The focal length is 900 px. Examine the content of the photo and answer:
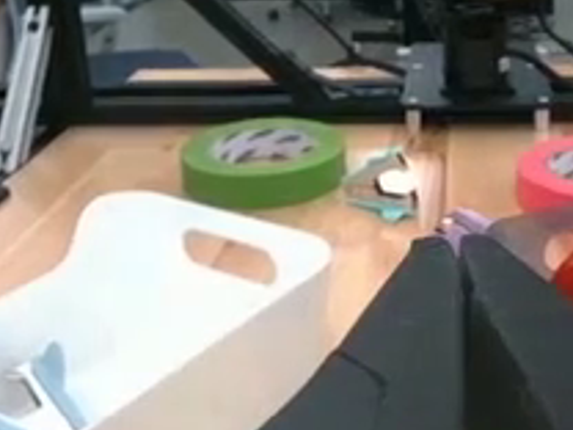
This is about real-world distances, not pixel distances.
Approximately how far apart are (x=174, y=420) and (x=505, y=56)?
54.7 cm

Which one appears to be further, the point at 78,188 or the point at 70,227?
the point at 78,188

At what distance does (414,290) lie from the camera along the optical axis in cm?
8.7

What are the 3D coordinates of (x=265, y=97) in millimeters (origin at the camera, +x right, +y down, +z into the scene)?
(-17, -105, 795)

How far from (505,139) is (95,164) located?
0.326m

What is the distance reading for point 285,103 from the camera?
0.783 meters

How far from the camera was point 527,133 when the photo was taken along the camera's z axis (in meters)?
0.713

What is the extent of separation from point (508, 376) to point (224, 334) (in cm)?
24.5

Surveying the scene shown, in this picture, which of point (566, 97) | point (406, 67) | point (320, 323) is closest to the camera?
point (320, 323)

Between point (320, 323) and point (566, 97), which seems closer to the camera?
point (320, 323)

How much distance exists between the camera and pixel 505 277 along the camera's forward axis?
91mm

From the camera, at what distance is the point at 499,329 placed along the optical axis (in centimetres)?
8.0

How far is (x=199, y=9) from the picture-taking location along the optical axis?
2.457 ft

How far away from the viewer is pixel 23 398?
40.2 cm

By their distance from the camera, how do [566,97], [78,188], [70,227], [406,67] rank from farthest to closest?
[406,67] > [566,97] > [78,188] > [70,227]

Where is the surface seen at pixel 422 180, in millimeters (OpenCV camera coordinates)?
(99, -26, 640)

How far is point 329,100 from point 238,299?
1.265 feet

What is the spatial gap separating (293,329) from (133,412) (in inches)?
3.15

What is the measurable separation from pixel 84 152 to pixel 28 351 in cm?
36.1

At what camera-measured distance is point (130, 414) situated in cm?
28.9

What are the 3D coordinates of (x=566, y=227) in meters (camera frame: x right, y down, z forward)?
(0.126, 0.005, 0.393)

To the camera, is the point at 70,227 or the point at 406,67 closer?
the point at 70,227

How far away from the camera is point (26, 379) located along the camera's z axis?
1.315ft
